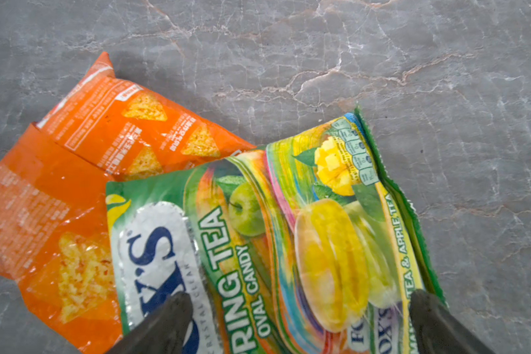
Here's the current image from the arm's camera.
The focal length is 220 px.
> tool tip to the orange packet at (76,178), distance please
126mm
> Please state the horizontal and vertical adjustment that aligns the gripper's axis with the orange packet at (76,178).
113mm left, then 35mm up
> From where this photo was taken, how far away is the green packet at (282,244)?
101mm
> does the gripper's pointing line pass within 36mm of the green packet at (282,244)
yes
